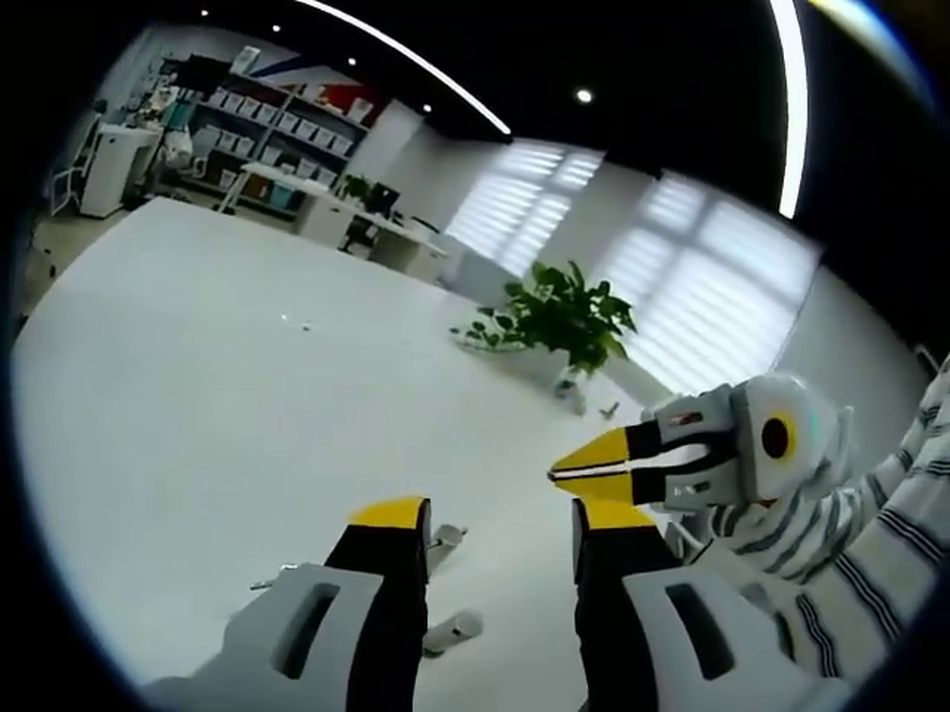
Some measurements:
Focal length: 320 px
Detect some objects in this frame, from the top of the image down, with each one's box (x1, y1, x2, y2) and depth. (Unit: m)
- white storage box: [294, 119, 318, 141]; 2.979 m
- white window blind: [447, 141, 603, 277]; 3.503 m
- white storage box: [295, 157, 318, 179]; 3.395 m
- white desk: [218, 163, 447, 283]; 2.225 m
- white window blind: [604, 178, 819, 393]; 2.025 m
- black monitor: [364, 182, 399, 215]; 3.152 m
- green potted plant: [451, 261, 637, 383]; 0.871 m
- white cylinder: [426, 524, 466, 576]; 0.196 m

